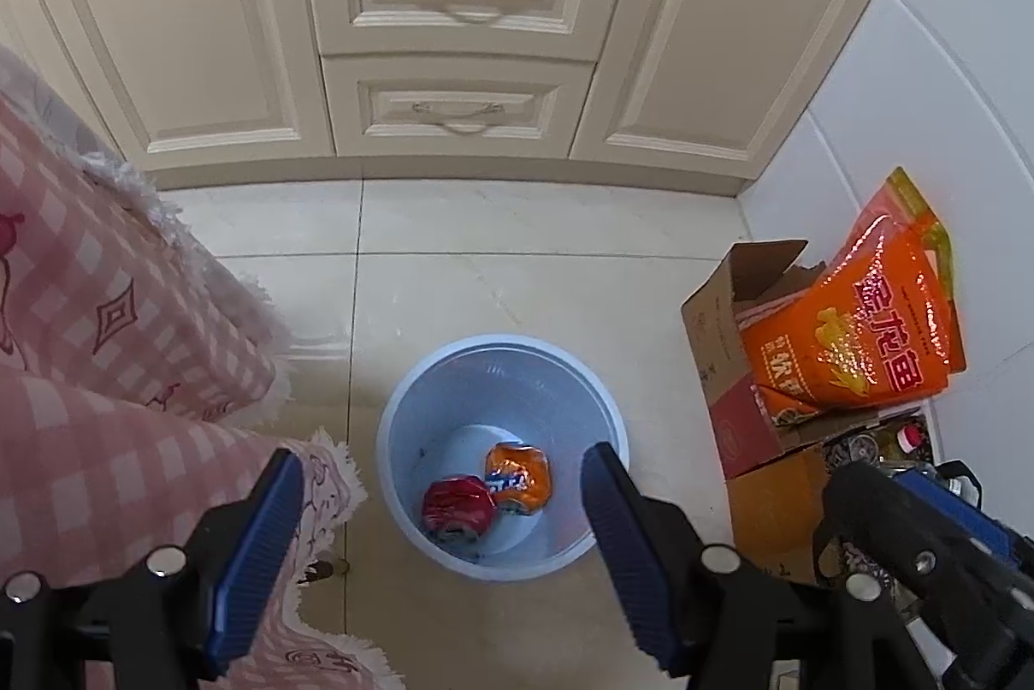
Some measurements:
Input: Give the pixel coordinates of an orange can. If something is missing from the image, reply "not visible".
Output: (518, 477)
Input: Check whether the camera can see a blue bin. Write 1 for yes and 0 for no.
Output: 1
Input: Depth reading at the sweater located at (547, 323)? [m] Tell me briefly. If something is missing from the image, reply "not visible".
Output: not visible
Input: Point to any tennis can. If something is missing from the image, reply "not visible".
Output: not visible
